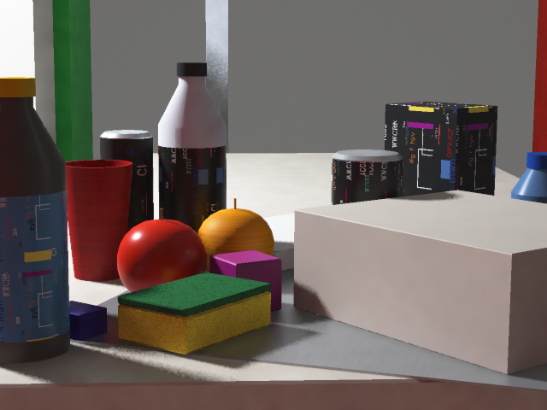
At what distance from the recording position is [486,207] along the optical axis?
36.86 inches

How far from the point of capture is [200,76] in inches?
42.35

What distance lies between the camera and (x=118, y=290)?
1.00m

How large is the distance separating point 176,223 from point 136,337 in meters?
0.15

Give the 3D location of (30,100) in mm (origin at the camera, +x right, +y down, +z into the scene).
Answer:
(-172, -74, 777)

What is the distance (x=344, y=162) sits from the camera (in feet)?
3.27

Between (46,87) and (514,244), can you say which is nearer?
(514,244)

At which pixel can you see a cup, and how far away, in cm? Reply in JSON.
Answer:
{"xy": [97, 215], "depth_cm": 102.3}

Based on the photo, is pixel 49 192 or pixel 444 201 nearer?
pixel 49 192

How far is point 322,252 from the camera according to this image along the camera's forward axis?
35.38 inches

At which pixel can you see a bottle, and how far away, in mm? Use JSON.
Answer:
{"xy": [191, 151], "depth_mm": 1065}

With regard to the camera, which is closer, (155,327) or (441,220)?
(155,327)

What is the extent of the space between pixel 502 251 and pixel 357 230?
146 mm

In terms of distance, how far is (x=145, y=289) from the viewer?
33.43 inches

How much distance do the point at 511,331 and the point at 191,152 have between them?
1.381 ft

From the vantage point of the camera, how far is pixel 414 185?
44.07 inches

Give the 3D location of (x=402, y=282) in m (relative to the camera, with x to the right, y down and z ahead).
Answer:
(0.097, 0.058, 0.827)

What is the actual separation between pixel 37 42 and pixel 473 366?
1.42 metres

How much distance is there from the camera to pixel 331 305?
2.940ft
